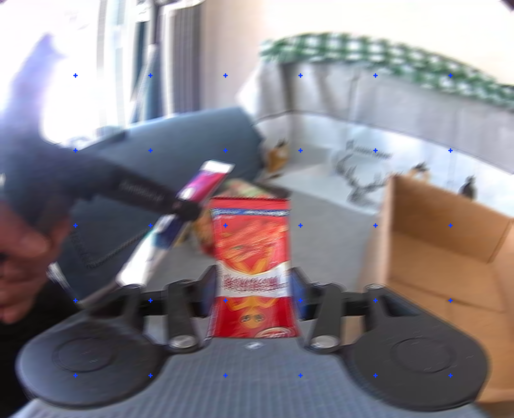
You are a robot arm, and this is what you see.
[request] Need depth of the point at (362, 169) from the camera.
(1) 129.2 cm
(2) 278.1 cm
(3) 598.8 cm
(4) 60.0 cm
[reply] 4
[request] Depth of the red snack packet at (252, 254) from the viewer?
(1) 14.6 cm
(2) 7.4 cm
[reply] 1
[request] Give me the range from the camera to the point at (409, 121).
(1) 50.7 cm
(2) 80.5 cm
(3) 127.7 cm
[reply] 1
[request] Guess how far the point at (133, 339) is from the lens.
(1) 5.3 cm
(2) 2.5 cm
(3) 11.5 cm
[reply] 1
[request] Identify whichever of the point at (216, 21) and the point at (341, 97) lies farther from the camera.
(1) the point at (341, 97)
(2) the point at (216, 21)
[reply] 2
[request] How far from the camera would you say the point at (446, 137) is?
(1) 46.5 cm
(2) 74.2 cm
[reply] 1
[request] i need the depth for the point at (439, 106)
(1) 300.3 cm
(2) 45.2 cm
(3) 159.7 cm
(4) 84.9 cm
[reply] 2
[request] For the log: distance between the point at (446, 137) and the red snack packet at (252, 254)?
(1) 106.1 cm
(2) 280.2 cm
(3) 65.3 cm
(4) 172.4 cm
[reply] 3
